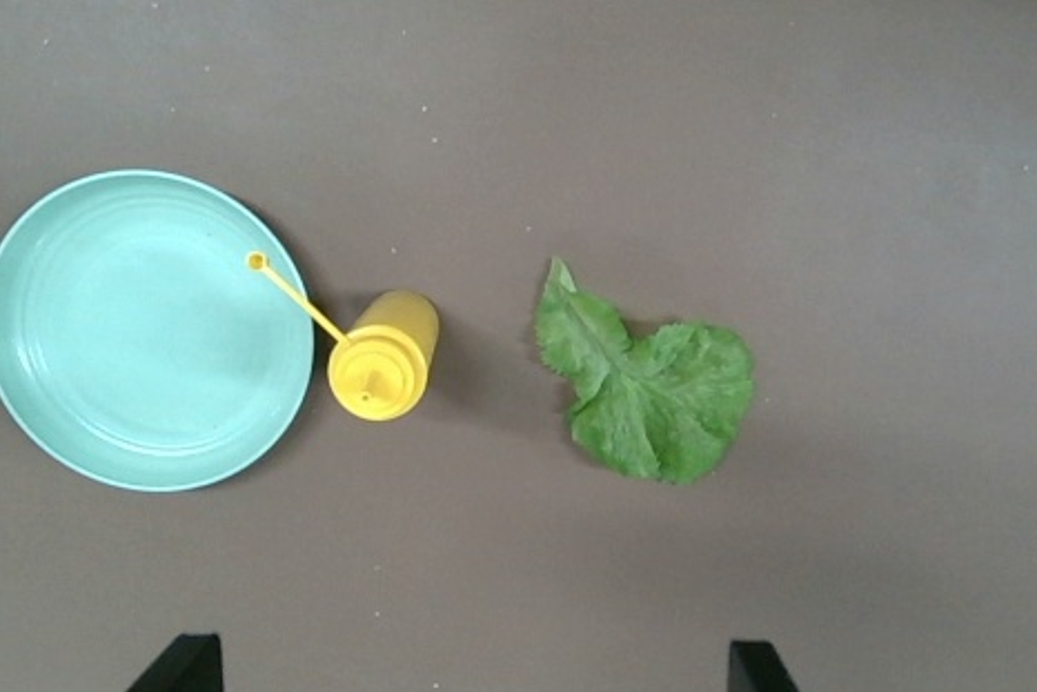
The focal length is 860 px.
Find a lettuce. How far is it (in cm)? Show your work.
Pixel: (650, 388)
Endpoints: (536, 345), (740, 429)
Apparent size = sqrt((740 - 536)**2 + (429 - 345)**2) = 221 px
Physical size ~ 14.7 cm
Depth = focal length * physical size / apparent size = 860 * 14.7 / 221 = 57.2 cm
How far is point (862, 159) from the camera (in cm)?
55.3
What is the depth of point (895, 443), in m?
0.589
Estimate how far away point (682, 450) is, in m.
0.568
